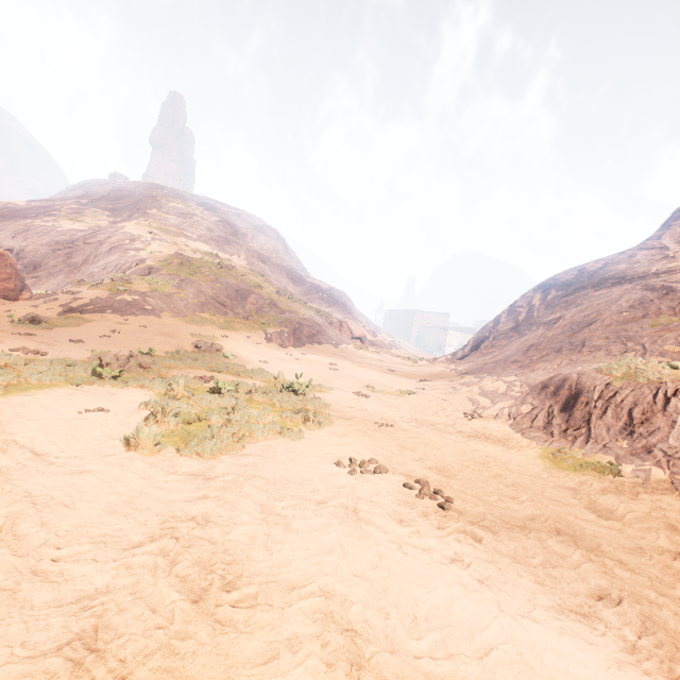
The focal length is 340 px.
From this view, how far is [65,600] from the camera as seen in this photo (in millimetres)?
2268

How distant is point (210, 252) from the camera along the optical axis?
140 feet

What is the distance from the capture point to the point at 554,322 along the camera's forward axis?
68.4ft

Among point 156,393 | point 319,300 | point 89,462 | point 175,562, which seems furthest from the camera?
point 319,300

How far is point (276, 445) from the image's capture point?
564 cm

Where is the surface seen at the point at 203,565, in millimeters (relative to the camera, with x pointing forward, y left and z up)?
(2766, 1111, -1837)

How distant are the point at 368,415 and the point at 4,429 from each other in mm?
6842

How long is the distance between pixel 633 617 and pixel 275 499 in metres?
3.55

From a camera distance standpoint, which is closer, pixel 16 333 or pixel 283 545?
pixel 283 545

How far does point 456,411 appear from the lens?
412 inches

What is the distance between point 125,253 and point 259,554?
112 ft

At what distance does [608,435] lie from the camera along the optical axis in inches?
287

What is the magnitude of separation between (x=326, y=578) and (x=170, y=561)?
1.28m

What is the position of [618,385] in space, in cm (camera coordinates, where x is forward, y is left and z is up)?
(802, -658, -107)

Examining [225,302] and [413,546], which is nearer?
[413,546]

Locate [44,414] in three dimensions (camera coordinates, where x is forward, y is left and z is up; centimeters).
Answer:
(532, 463, -117)

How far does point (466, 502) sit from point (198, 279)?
2522 centimetres

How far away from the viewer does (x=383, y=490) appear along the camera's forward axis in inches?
186

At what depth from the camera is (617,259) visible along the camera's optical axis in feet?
89.1

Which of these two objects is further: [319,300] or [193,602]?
[319,300]

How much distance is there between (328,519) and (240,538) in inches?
39.2

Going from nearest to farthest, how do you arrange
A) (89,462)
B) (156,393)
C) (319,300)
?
(89,462) < (156,393) < (319,300)

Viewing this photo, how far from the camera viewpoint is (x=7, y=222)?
41125mm
